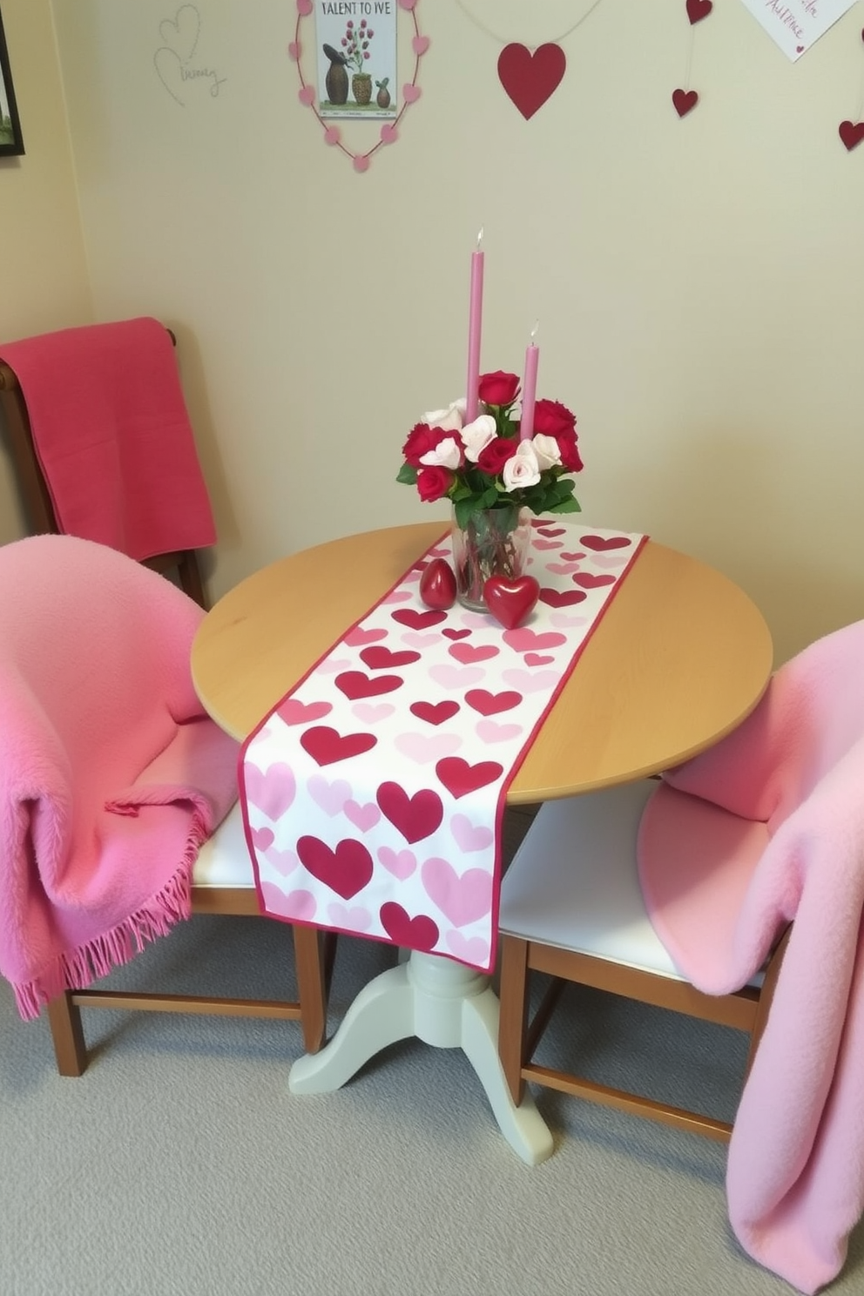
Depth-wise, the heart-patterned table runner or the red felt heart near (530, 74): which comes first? heart-patterned table runner
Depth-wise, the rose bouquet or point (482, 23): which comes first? rose bouquet
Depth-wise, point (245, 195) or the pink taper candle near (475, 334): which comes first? pink taper candle near (475, 334)
